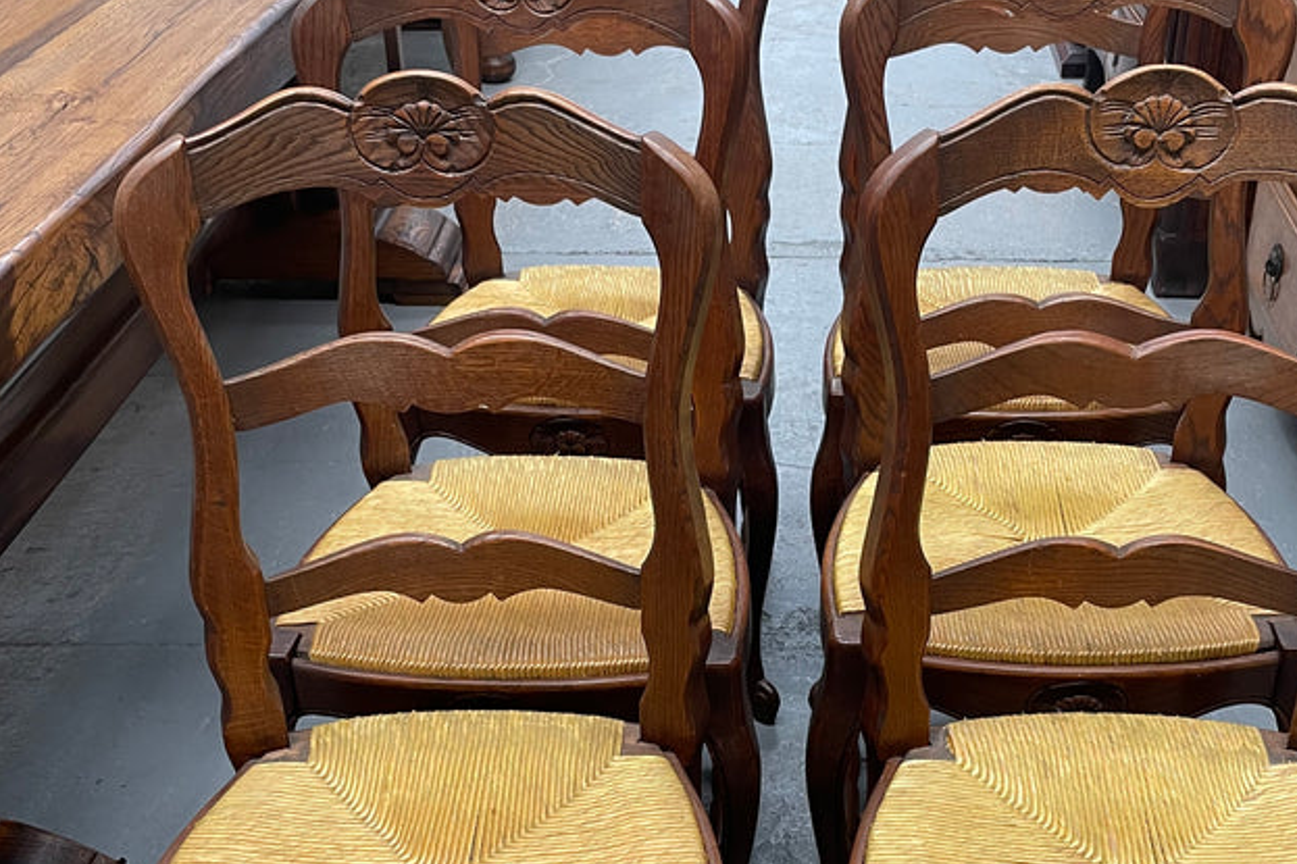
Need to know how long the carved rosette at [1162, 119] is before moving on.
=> 0.11 m
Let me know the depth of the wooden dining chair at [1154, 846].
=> 1.70 m
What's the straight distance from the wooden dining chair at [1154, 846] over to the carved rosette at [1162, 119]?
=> 0.57 m
